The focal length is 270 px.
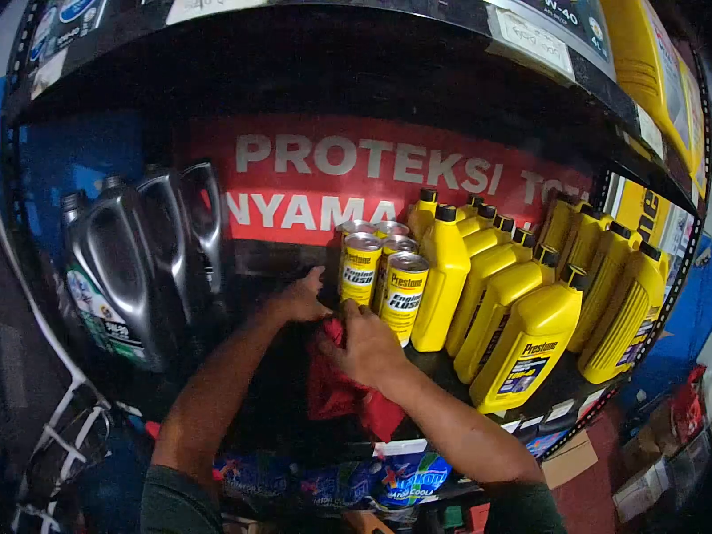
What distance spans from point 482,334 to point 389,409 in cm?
17.0

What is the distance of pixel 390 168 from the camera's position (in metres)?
0.552

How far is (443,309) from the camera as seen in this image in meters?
0.412

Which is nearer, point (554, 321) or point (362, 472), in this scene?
point (554, 321)

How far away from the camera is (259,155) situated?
0.508m

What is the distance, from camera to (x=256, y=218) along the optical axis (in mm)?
569

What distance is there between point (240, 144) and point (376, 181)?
30.2cm

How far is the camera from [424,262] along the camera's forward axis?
16.66 inches

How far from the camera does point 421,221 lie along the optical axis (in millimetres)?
479

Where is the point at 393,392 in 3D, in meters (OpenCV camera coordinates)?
(0.049, 0.157, 0.316)

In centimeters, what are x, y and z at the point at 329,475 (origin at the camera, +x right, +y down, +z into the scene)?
(-4.6, 42.8, 43.8)

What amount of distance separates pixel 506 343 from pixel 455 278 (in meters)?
0.126

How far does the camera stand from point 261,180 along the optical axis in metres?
0.530

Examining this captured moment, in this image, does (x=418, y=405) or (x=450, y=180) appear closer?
(x=418, y=405)

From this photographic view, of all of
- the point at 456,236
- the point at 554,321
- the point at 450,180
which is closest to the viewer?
the point at 554,321

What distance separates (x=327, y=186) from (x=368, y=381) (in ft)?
1.289

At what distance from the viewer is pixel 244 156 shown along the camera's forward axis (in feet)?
1.653

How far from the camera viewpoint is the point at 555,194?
545 mm

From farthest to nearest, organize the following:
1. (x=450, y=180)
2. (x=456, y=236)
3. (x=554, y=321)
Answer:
(x=450, y=180) → (x=456, y=236) → (x=554, y=321)

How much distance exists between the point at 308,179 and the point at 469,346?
437mm

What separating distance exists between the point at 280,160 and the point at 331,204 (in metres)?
0.144

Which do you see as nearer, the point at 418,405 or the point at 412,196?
the point at 418,405

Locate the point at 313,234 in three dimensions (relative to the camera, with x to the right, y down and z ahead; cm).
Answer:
(-9.4, -7.2, 59.6)
